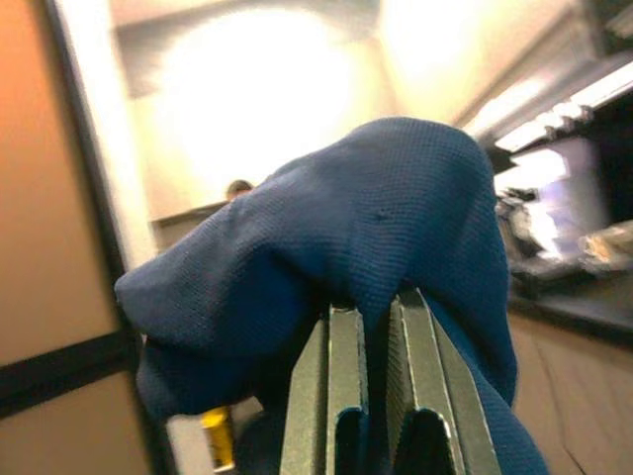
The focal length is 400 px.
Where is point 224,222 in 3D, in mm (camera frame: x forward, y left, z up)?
(106, 25, 4)

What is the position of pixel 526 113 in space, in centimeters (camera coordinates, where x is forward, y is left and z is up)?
(119.9, -60.7, 36.4)

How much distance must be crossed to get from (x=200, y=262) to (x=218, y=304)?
0.047 ft

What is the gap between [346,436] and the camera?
2.63 inches

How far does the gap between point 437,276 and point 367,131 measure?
0.147 feet

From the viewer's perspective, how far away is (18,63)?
0.835 metres

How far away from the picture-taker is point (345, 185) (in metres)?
0.101

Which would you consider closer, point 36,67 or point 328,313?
point 328,313

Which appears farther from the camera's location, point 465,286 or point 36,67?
point 36,67

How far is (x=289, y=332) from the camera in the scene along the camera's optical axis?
4.01 inches

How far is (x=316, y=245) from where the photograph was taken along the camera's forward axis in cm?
8.9

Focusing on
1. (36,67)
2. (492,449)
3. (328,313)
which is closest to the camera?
(492,449)

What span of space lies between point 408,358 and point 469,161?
0.057 meters

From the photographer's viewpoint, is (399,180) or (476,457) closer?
(476,457)

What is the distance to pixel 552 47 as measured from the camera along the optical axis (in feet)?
3.454

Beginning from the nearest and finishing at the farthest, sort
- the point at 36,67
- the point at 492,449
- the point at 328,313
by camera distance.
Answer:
the point at 492,449
the point at 328,313
the point at 36,67

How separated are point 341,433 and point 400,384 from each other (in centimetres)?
1.4

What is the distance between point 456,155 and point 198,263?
72 mm

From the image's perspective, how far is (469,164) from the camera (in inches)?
4.15

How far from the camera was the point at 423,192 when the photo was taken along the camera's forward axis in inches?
3.85

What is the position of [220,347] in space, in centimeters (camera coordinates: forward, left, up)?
(9.9, 2.5, -2.7)

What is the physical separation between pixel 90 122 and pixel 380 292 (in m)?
1.048

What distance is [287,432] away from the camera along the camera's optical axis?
0.066m
